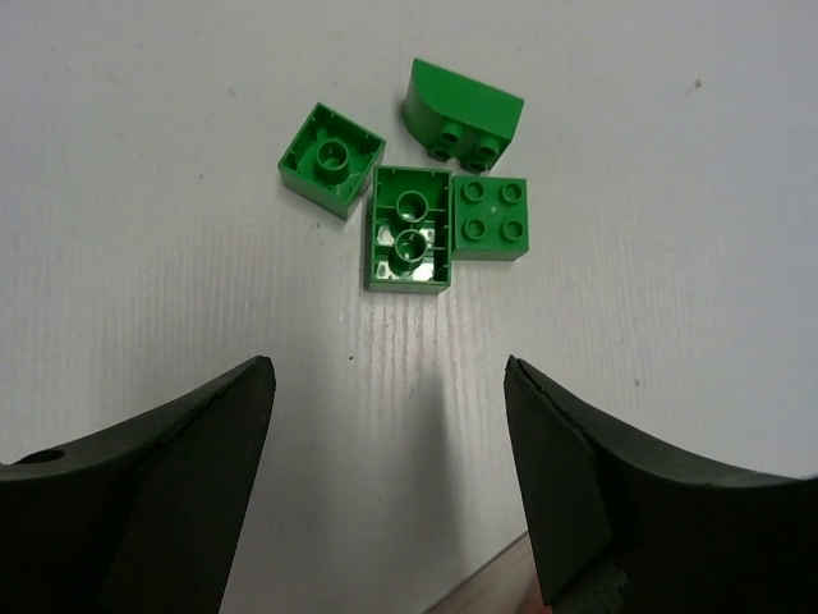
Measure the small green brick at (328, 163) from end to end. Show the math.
Actual span ≈ 3.5 cm
Opposite edges: (309, 198), (352, 123)
Span in the image = sqrt((352 - 309)^2 + (198 - 123)^2) = 86 px
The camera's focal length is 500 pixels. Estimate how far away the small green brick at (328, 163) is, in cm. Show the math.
Depth = focal length * actual span / span in the image = 500 * 3.5 / 86 = 20.3 cm
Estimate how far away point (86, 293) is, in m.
0.200
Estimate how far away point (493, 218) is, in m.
0.206
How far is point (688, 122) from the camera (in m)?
0.246
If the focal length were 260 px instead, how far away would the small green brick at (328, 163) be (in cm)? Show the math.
Depth = focal length * actual span / span in the image = 260 * 3.5 / 86 = 10.6 cm
